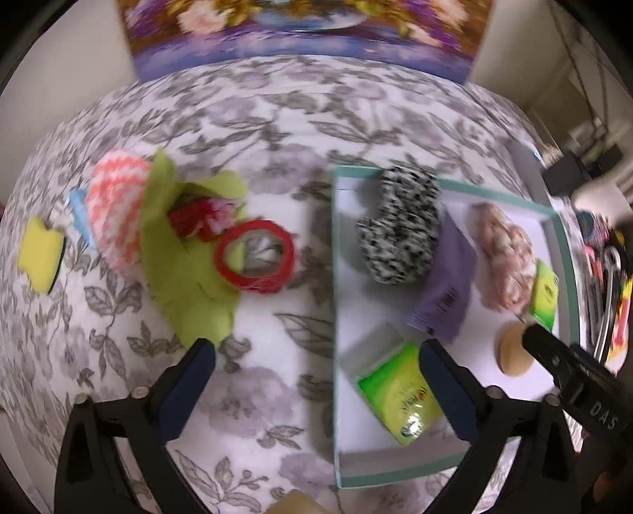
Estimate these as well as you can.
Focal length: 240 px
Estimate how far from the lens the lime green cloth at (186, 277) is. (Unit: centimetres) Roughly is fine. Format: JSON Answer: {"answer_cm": 16}
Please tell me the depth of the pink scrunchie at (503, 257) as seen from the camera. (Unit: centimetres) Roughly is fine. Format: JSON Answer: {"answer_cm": 17}
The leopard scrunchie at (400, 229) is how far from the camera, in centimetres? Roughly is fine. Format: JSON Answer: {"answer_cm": 16}
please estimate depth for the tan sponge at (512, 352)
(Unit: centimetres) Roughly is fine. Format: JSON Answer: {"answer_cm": 15}
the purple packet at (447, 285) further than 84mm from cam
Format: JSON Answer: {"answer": true}
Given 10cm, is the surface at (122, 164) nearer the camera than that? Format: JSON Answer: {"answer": false}
